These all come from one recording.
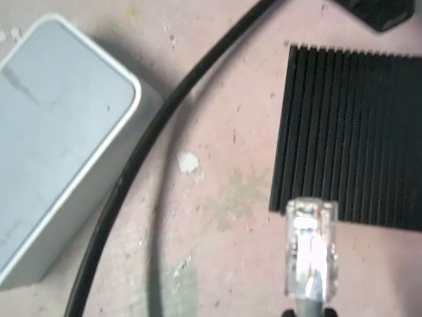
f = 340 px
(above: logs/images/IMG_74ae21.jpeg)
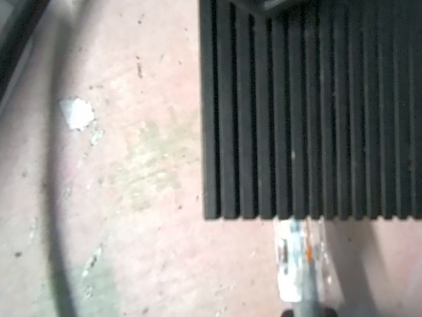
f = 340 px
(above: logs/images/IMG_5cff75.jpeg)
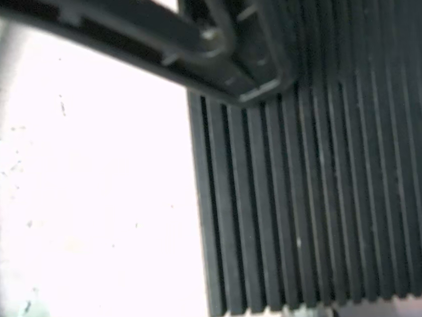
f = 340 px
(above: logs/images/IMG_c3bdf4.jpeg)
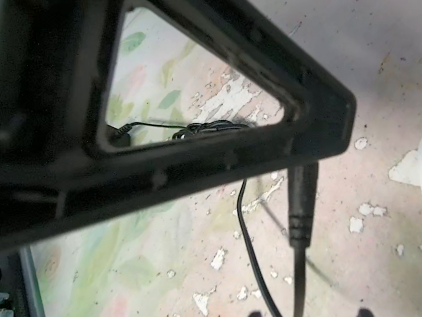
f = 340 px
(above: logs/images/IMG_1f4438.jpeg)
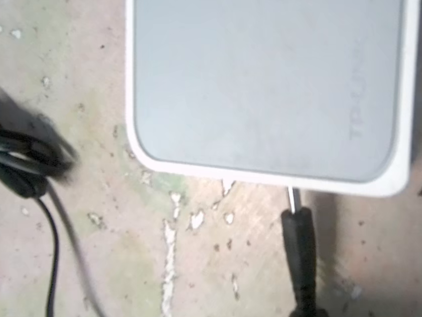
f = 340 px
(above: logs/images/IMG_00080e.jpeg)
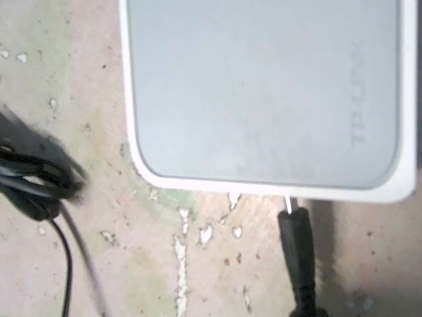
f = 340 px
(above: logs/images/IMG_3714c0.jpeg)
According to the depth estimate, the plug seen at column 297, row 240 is 8.4 cm from the camera.
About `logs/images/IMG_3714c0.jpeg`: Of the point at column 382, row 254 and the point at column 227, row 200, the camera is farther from the point at column 227, row 200.
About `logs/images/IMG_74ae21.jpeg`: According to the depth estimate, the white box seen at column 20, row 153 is 17.9 cm from the camera.
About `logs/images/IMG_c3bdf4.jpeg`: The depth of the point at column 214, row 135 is 8.0 cm.
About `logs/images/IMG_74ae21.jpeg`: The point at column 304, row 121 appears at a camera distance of 15.5 cm.
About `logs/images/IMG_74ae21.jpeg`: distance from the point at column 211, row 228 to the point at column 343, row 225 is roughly 6.1 cm
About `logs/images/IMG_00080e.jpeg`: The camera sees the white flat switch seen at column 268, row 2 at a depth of 7.5 cm.
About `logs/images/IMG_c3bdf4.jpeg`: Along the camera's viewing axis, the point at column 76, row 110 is 11.7 cm out.
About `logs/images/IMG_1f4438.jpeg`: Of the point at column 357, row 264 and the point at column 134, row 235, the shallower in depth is the point at column 357, row 264.
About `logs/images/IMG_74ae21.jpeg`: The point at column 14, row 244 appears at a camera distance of 17.3 cm.
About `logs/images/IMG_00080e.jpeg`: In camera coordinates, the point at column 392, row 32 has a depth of 6.0 cm.
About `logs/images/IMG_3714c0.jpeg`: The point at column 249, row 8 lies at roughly 7.3 cm from the camera.
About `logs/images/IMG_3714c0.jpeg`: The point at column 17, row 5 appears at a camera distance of 14.8 cm.
